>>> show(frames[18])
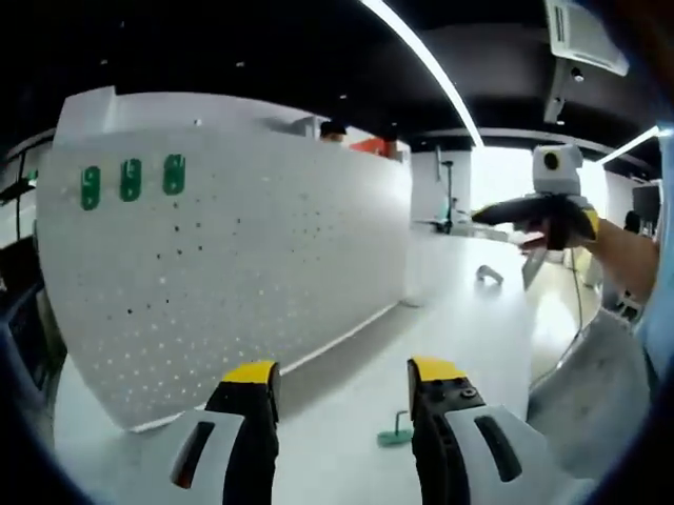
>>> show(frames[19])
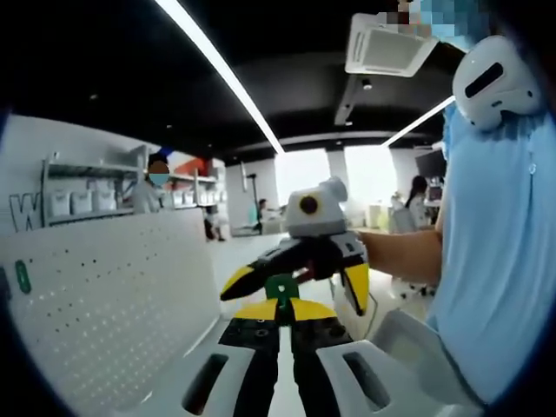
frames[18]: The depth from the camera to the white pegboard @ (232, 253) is 9.7 inches.
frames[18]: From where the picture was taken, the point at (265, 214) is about 10.7 inches away.
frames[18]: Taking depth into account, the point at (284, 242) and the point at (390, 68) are 119.2 inches apart.
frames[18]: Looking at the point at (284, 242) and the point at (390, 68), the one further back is the point at (390, 68).
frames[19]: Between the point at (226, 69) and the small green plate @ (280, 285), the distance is 82.8 inches.
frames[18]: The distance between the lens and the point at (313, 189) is 12.6 inches.
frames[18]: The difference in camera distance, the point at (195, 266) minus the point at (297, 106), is -98.4 inches.
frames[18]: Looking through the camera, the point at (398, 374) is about 12.9 inches away.
